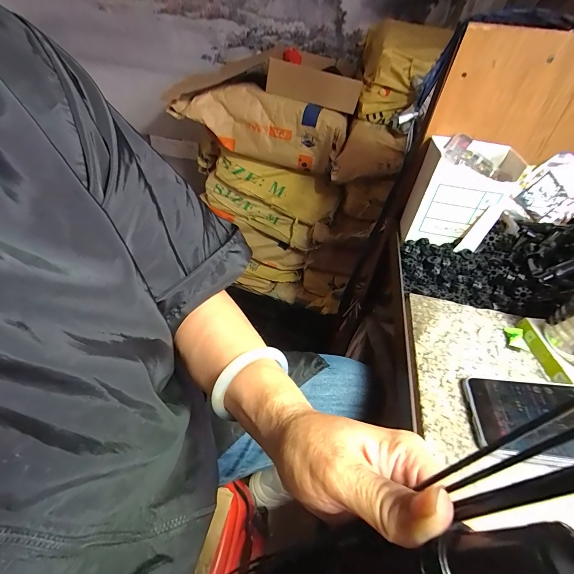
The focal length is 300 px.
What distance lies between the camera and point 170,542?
25.6 cm

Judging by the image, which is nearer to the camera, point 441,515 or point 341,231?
point 441,515

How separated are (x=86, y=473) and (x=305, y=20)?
4.980 ft

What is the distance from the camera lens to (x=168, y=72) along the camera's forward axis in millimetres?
1444

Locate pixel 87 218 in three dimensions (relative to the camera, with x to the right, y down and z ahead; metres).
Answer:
(-0.113, -0.039, 0.173)

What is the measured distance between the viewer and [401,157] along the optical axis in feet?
2.965

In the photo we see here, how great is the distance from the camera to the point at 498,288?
17.00 inches

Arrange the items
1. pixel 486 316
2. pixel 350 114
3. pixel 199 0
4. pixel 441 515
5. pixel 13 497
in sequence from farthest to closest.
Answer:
pixel 199 0
pixel 350 114
pixel 486 316
pixel 13 497
pixel 441 515

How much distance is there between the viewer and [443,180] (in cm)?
44.2

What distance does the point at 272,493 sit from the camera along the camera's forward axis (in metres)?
0.674

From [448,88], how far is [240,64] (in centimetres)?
116.2

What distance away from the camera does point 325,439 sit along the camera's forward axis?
0.152m

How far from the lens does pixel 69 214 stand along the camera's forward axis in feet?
0.542

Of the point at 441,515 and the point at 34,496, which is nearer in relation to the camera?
the point at 441,515

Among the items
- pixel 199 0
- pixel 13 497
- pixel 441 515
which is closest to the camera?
pixel 441 515

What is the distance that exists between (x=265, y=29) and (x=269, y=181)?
68.2 cm

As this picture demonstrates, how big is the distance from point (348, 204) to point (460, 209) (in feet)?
1.985

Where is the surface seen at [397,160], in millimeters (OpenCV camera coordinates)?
(326, -372, 899)

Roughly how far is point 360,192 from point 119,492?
0.957 meters

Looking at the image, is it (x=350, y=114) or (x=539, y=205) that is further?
(x=350, y=114)

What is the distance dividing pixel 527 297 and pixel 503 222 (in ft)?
0.546

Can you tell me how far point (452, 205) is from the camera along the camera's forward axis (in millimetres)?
464

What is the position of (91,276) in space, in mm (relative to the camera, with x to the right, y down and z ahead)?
(-114, -6, 178)
